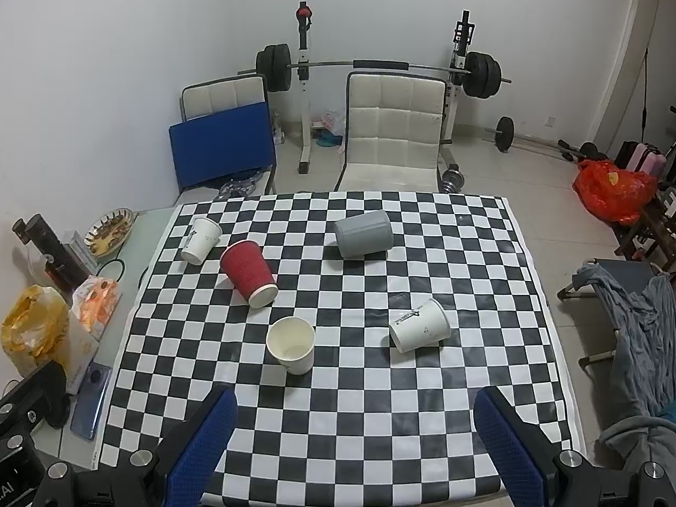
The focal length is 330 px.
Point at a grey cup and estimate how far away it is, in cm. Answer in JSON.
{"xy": [362, 234], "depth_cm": 63.6}
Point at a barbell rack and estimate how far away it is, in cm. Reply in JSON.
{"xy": [378, 63], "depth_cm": 162.1}
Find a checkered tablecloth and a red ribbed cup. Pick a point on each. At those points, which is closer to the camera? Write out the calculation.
Checkered tablecloth: at (357, 445), depth ~ 48.5 cm
Red ribbed cup: at (249, 274), depth ~ 58.1 cm
Compare the depths: 48.5 < 58.1
Closer: checkered tablecloth
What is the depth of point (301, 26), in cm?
146.4
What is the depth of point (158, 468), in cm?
6.9
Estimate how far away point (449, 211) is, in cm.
77.9
